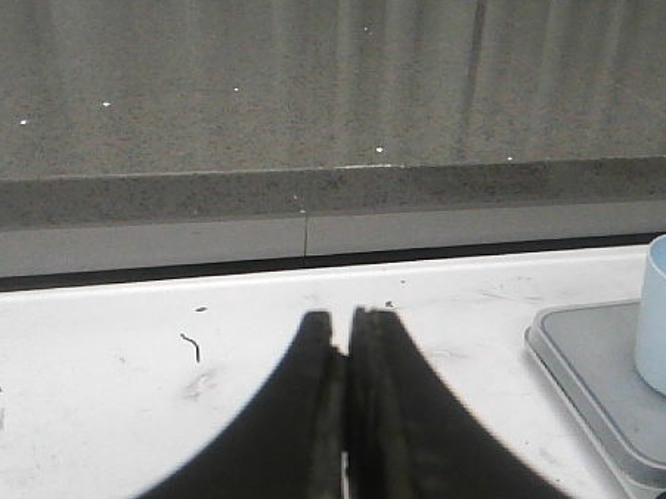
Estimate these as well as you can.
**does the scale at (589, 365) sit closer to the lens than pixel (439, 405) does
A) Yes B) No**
B) No

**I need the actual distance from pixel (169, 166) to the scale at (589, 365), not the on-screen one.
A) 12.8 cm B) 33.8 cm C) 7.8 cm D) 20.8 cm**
B) 33.8 cm

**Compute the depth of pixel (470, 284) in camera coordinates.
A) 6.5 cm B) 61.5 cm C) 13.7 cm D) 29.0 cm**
B) 61.5 cm

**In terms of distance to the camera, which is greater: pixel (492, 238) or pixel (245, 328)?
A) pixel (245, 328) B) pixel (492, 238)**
B) pixel (492, 238)

